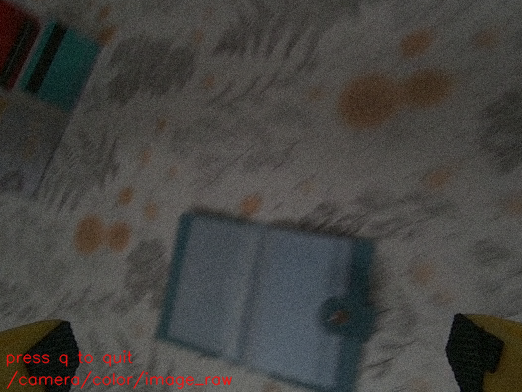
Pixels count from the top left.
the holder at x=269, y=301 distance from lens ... 276 millimeters
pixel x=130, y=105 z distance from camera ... 404 millimeters
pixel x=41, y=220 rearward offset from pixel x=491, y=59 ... 164 millimeters
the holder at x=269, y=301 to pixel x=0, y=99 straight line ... 360 millimeters
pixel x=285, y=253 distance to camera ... 281 millimeters
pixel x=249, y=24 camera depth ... 358 millimeters
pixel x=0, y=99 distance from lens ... 404 millimeters
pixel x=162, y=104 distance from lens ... 383 millimeters
